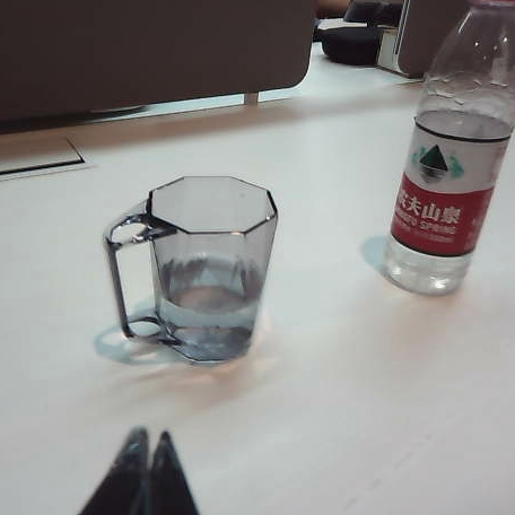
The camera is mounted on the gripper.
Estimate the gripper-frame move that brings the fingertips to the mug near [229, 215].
right 2.5 cm, then down 7.0 cm, then forward 24.7 cm
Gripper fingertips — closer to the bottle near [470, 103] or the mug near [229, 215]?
the mug
